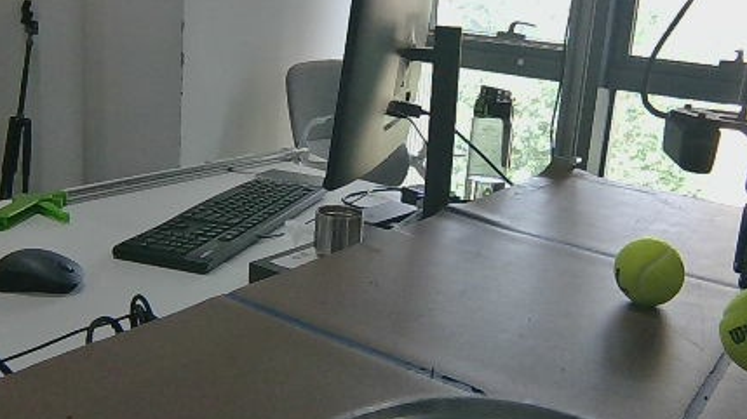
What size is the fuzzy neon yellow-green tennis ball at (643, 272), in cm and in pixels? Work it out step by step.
Actual span ≈ 6.3 cm
Opposite edges: (615, 272), (683, 272)
Span in pixels = 683 − 615 = 68 px
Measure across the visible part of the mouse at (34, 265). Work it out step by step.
Actual span ≈ 5.4 cm
Opposite edges: (34, 249), (34, 292)
Span in pixels = 292 − 249 = 43 px
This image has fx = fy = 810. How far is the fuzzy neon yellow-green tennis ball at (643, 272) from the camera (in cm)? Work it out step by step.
Distance from the camera = focal length × actual span / span in pixels = 810 × 6.3 / 68 = 75.0 cm
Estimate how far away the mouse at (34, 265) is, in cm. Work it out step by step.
Distance from the camera = focal length × actual span / span in pixels = 810 × 5.4 / 43 = 101.7 cm
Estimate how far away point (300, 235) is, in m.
1.217
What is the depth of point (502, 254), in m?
0.924
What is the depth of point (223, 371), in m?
0.602
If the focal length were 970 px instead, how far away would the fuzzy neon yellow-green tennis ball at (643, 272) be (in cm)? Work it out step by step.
Distance from the camera = focal length × actual span / span in pixels = 970 × 6.3 / 68 = 89.9 cm
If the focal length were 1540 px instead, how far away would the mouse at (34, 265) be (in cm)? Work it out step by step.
Distance from the camera = focal length × actual span / span in pixels = 1540 × 5.4 / 43 = 193.4 cm
